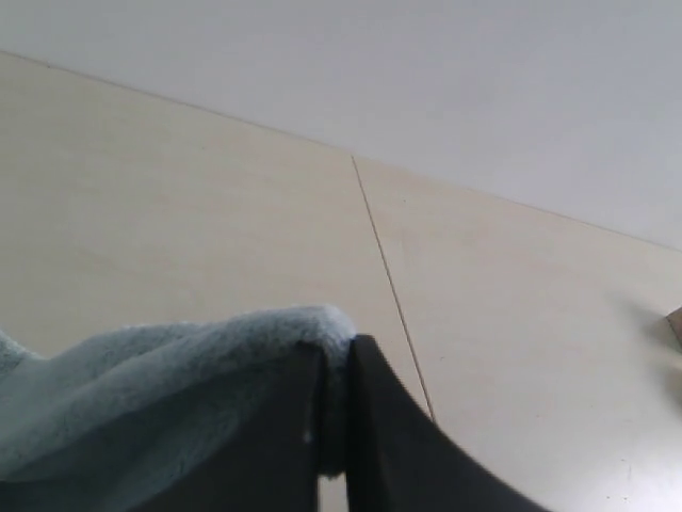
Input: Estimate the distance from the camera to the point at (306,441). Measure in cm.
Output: From where the picture was taken, the point at (306,441) is about 7.6 cm away.
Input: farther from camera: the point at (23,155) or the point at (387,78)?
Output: When the point at (23,155) and the point at (387,78) are compared by camera distance, the farther is the point at (387,78).
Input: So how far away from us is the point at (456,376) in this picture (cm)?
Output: The point at (456,376) lies at roughly 54.4 cm from the camera.
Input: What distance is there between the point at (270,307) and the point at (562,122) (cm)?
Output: Between the point at (270,307) and the point at (562,122), the distance is 50.7 cm.
